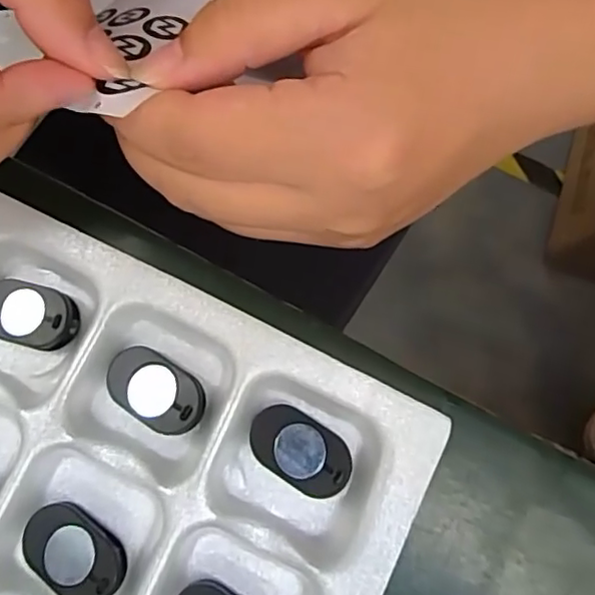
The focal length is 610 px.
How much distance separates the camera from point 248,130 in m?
0.14

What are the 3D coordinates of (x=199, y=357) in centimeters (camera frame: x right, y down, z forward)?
(-3.0, 1.6, 18.3)

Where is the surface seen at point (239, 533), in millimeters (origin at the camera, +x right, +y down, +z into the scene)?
(-16, 61, 171)

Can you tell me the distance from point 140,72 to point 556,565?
0.17 meters

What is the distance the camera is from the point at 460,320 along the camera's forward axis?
1.01 meters

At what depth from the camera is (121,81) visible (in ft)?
0.48

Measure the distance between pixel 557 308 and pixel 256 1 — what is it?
0.94 meters

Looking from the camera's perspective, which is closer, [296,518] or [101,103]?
[101,103]

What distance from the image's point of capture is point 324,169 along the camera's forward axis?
13.4cm

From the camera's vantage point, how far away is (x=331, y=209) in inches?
5.60

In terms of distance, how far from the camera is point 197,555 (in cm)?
17.6

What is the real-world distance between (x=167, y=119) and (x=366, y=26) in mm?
50

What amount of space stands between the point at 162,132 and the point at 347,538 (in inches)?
4.52

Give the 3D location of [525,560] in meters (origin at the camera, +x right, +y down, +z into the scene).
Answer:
(0.061, 0.069, 0.183)

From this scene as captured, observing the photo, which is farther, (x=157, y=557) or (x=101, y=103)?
(x=157, y=557)

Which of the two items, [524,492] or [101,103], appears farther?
[524,492]

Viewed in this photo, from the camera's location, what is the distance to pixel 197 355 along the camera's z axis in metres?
0.18

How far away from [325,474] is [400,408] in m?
0.03

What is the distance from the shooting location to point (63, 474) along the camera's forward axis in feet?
0.58

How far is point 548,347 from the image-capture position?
3.179 ft

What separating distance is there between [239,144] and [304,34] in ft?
0.10
